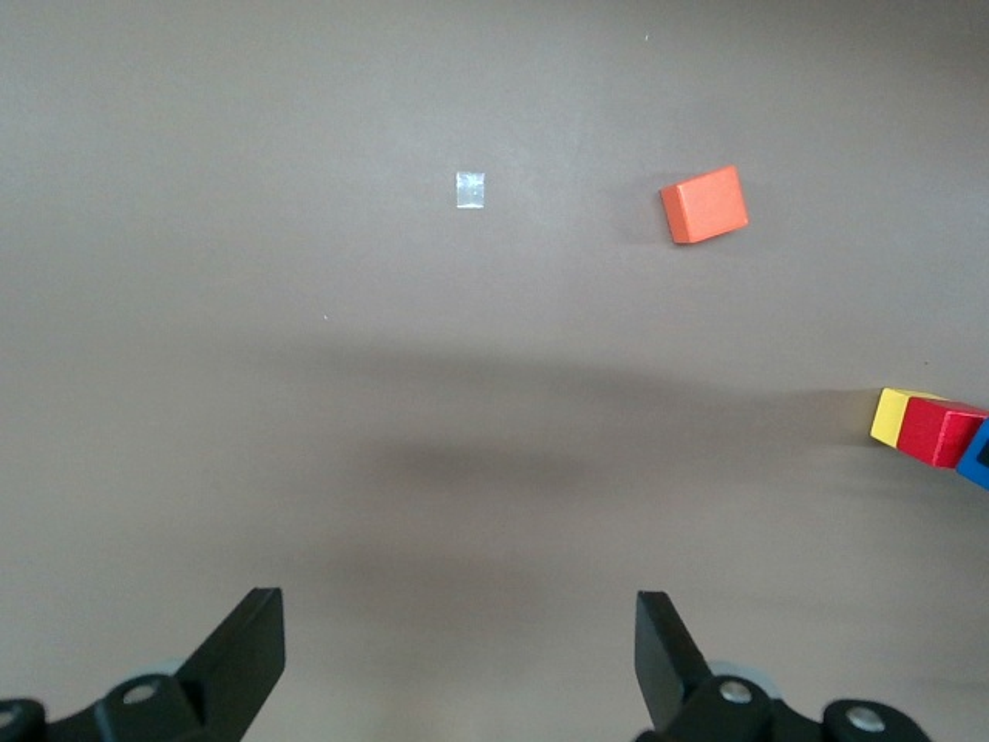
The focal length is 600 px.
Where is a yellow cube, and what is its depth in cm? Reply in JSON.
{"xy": [890, 410], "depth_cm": 54.5}
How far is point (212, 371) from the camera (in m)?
0.549
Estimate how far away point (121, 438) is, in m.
0.562
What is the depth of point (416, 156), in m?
0.510
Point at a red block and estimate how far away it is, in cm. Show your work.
Position in the image: (938, 428)
Endpoints: (933, 466), (950, 400)
Span in the image = √((950 − 933)² + (466 − 400)²) = 68 px
Physical span ≈ 5.6 cm
Depth = focal length × physical span / span in the image = 600 × 5.6 / 68 = 49.4 cm
